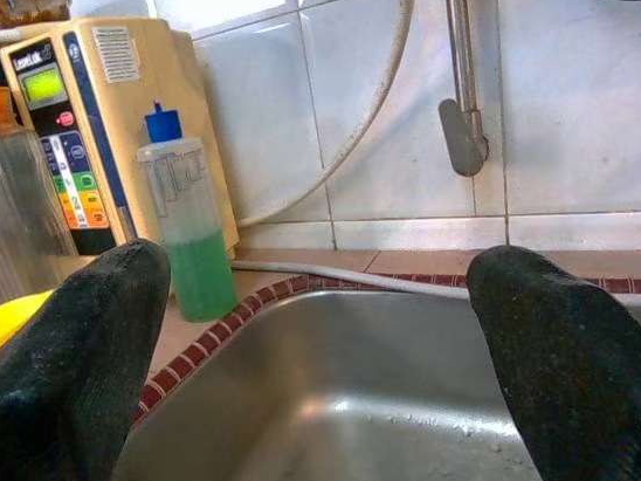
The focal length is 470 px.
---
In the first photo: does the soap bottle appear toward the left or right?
left
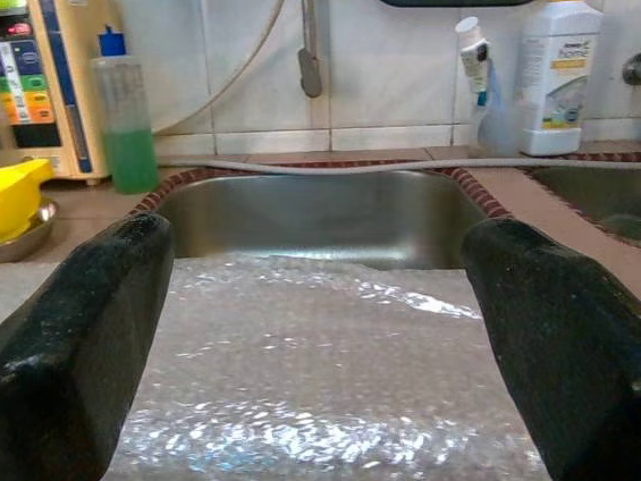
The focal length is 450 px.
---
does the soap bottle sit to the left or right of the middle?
left
